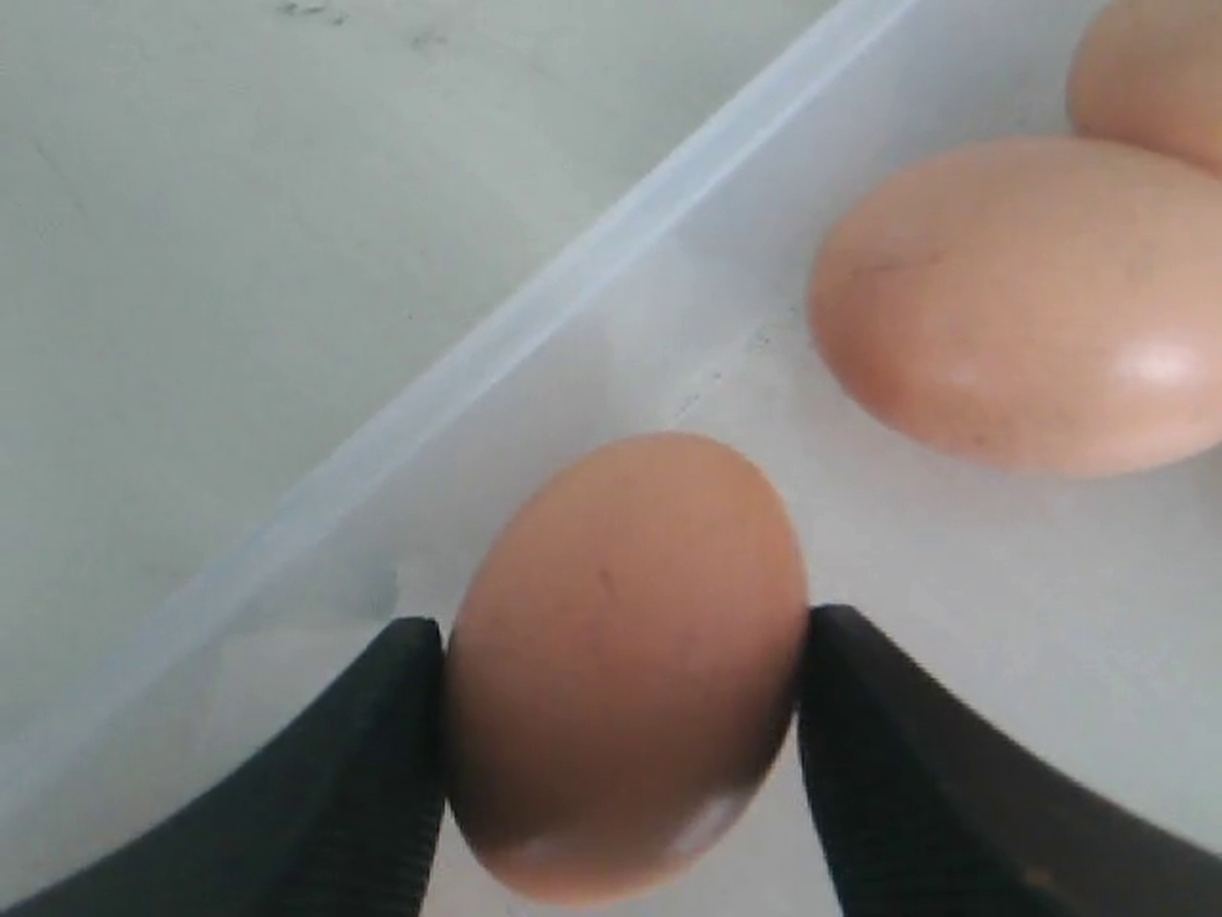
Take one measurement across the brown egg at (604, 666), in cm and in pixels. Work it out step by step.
True span ≈ 3.9 cm
Edges: (451, 639), (791, 699)
Apparent span = √((791 − 451)² + (699 − 639)²) = 345 px
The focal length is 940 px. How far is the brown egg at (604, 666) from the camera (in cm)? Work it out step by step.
Distance from the camera = focal length × true span / apparent span = 940 × 3.9 / 345 = 10.6 cm
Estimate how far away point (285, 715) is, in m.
0.149
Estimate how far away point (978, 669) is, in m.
0.138
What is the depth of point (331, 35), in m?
0.182
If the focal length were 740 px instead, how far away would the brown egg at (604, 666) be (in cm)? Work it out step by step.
Distance from the camera = focal length × true span / apparent span = 740 × 3.9 / 345 = 8.4 cm
